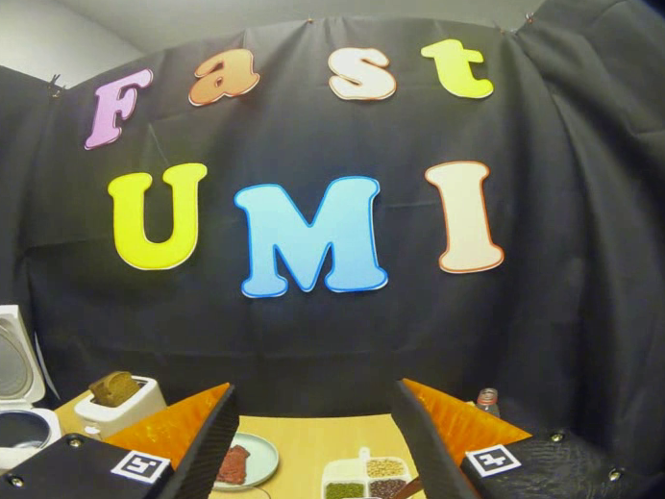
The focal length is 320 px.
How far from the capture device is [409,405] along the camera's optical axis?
0.383 ft

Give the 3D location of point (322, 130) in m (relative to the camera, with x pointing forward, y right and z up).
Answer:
(0.764, -0.022, 0.358)

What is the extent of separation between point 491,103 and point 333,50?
0.528 m

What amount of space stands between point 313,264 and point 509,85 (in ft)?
3.027

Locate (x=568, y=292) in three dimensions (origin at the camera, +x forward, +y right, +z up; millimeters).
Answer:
(640, 635, -124)

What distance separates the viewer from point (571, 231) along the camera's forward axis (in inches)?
26.08

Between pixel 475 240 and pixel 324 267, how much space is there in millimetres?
387

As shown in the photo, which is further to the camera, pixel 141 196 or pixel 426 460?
pixel 141 196

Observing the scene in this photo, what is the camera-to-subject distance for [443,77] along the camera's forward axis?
783 mm

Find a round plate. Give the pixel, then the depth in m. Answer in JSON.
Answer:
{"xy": [260, 458], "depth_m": 0.478}

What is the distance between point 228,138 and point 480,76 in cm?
83.9

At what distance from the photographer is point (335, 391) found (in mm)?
700

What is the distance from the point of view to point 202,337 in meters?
0.718

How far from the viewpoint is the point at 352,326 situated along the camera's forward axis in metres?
0.716

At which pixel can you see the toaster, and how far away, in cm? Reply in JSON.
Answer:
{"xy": [121, 400], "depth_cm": 43.0}

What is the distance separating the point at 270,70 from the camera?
784 millimetres

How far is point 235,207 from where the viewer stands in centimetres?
74.5

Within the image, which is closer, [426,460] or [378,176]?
[426,460]

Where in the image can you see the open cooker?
(6, 434)
